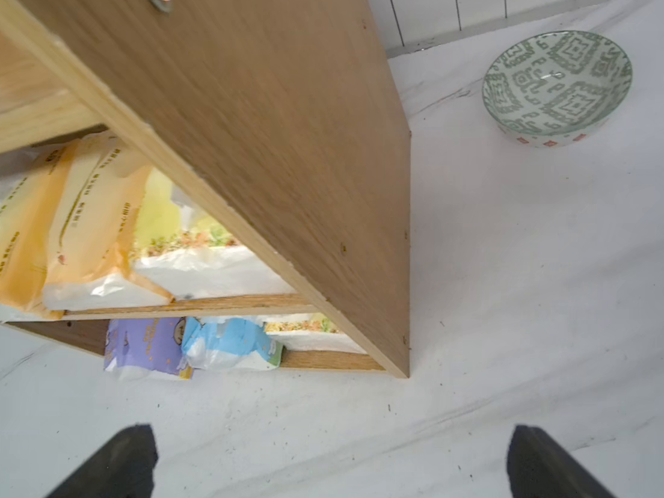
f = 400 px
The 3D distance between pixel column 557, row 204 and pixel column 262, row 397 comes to 32.7 cm.
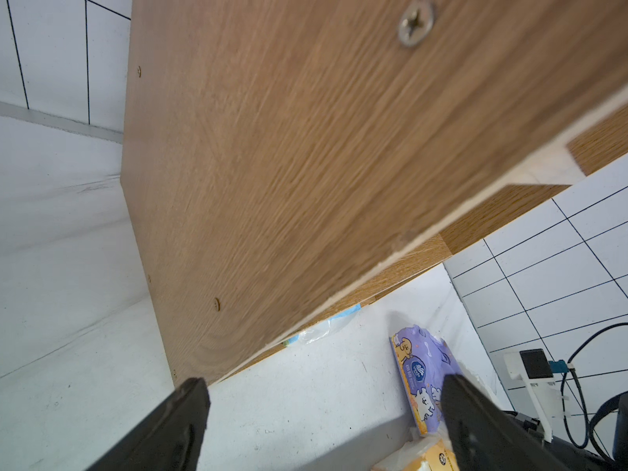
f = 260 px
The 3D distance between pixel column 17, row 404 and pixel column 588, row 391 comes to 87.1 cm.
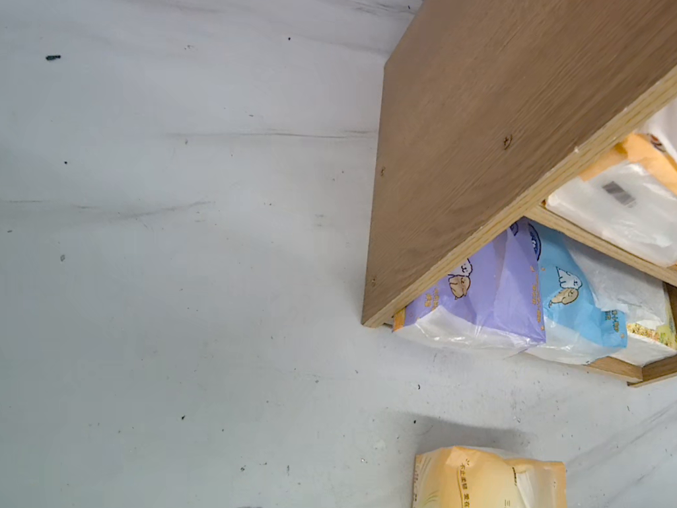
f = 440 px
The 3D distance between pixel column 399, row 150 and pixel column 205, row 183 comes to 13.7 cm.
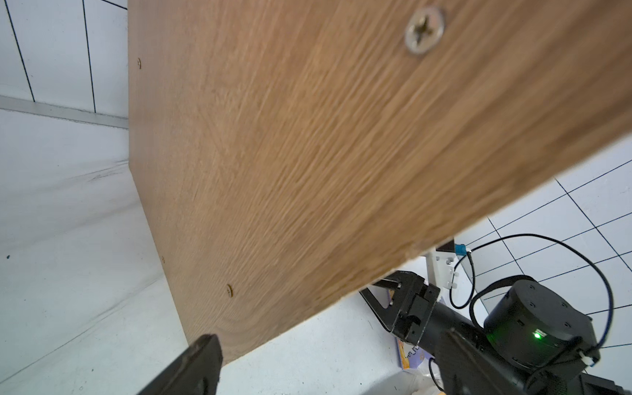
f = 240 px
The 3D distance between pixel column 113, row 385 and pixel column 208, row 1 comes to 29.3 cm.
